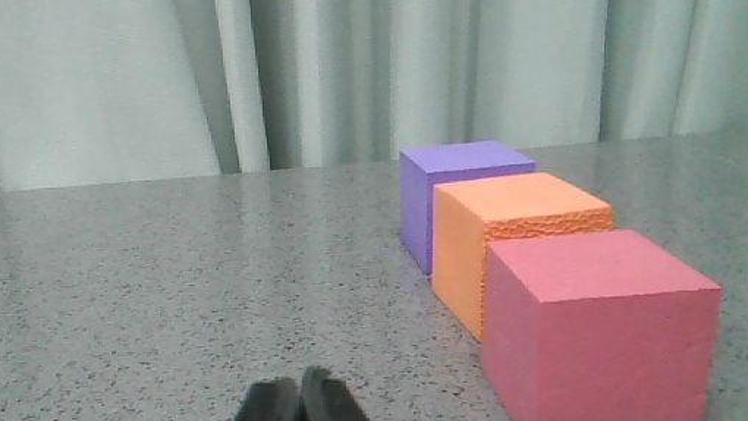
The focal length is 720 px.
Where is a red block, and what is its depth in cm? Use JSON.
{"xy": [599, 341], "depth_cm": 23.7}
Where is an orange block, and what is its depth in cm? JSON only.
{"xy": [481, 211], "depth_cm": 31.6}
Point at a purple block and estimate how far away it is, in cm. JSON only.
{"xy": [427, 167], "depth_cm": 39.5}
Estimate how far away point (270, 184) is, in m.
0.611
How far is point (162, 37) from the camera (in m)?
0.601
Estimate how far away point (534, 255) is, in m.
0.267
